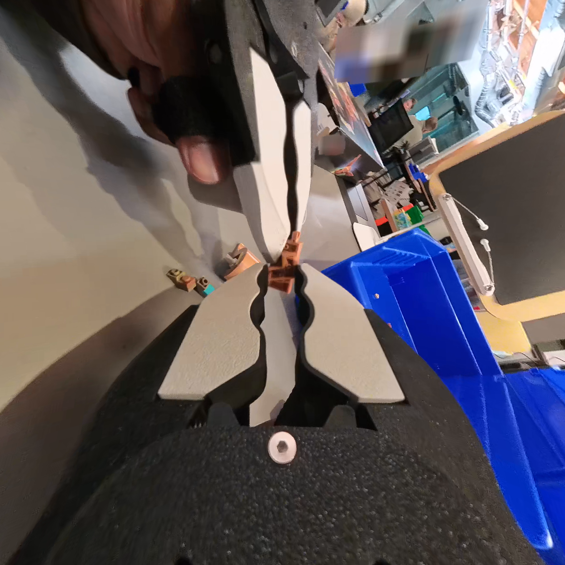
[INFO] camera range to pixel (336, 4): 137.3 centimetres
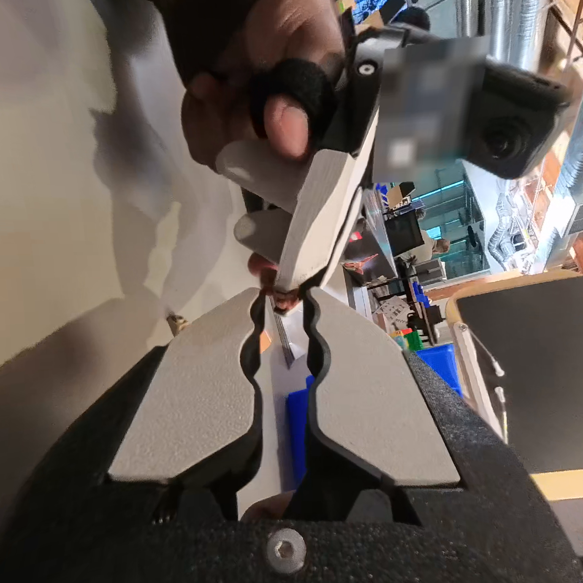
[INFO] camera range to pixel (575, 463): 48.4 centimetres
